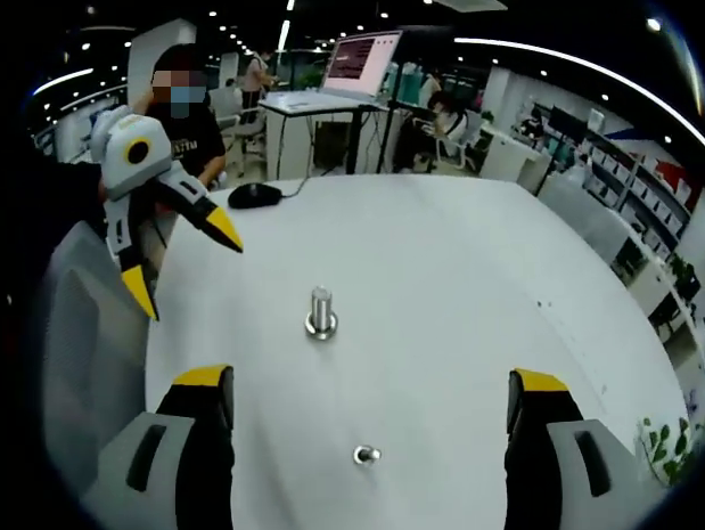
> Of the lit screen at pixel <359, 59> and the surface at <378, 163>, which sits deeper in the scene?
The surface at <378, 163>.
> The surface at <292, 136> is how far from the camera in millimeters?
Approx. 1633 mm.
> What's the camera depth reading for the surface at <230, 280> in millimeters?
Approx. 304 mm.
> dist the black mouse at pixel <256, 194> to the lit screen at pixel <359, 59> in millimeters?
Approx. 559 mm.
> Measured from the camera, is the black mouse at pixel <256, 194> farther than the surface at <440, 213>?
No.
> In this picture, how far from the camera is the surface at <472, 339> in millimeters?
Approx. 278 mm.
